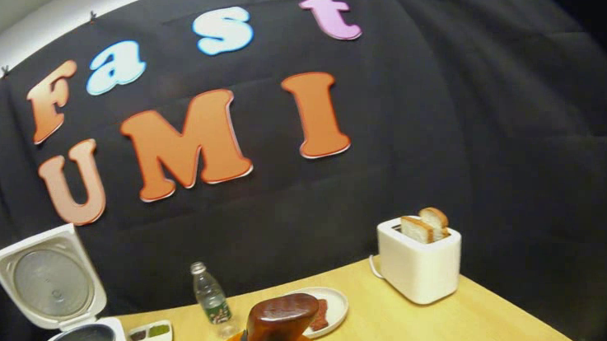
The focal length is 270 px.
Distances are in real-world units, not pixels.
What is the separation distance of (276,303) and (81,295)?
1.845 feet

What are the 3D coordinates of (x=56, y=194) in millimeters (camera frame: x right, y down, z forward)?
(-851, 47, 629)

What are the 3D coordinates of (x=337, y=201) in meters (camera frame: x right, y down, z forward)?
(0.106, 0.106, 0.820)

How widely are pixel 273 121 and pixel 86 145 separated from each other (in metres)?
0.62

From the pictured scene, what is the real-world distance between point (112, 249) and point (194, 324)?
41.5 cm

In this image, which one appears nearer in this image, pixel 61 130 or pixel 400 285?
pixel 400 285

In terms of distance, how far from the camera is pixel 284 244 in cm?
79.3

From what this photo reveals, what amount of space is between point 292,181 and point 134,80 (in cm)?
63.3

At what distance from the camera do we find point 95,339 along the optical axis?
31.4 cm

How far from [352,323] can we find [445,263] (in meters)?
0.24

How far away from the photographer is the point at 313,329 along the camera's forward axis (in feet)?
1.51

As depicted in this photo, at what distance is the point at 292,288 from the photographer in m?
0.68

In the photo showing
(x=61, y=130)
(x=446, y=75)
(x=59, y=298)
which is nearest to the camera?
(x=59, y=298)

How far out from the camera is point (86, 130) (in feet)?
2.15

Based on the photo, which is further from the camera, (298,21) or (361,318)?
(298,21)

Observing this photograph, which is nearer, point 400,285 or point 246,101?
point 400,285

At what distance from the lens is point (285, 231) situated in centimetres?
79.2

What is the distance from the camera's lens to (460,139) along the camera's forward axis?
0.88m

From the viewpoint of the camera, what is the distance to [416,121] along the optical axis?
85.6 cm

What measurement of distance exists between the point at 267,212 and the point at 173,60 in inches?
24.69

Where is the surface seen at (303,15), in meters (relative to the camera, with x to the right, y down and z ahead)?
(0.026, -0.621, 0.781)

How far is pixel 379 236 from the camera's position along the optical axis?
632mm

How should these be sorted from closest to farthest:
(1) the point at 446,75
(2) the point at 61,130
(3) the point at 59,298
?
(3) the point at 59,298, (2) the point at 61,130, (1) the point at 446,75
